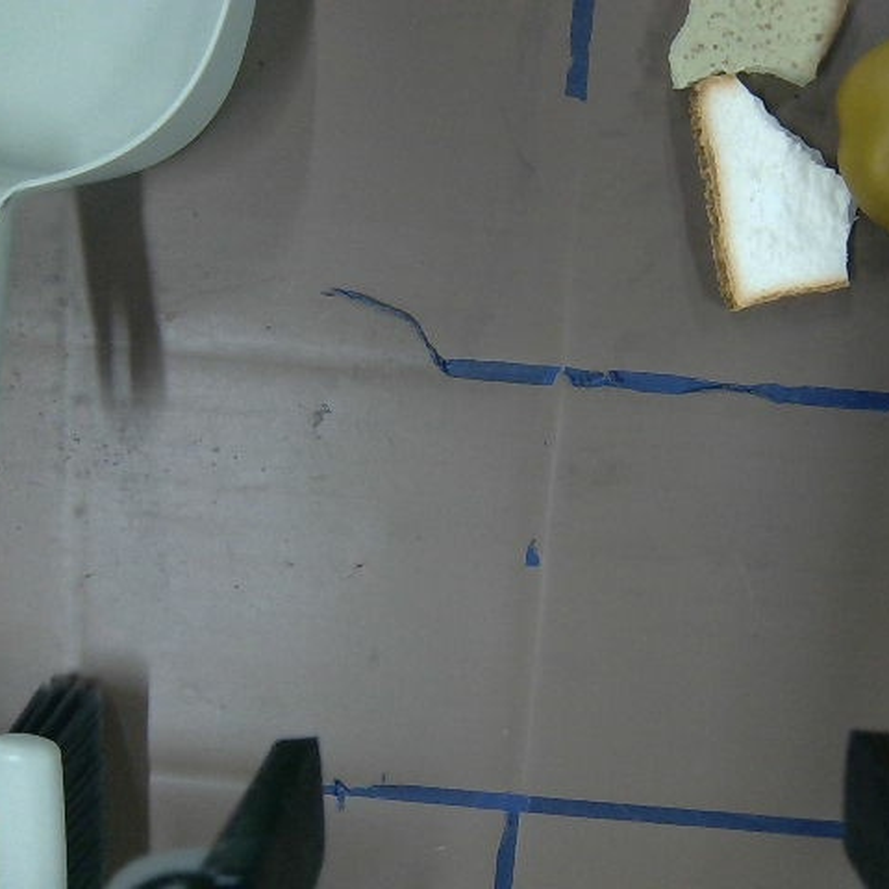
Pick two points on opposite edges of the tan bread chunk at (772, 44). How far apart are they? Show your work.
Physical size ≈ 7.3 cm
Opposite edges: (671, 44), (828, 44)
Size in the image = 828 − 671 = 157 px
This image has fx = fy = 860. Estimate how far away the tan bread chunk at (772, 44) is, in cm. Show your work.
Depth = focal length × physical size ÷ size in the image = 860 × 7.3 ÷ 157 = 40.0 cm
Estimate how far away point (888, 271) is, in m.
0.428
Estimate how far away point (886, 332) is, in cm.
43.3
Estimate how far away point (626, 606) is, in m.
0.460
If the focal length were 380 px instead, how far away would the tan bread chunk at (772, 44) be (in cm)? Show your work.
Depth = focal length × physical size ÷ size in the image = 380 × 7.3 ÷ 157 = 17.7 cm
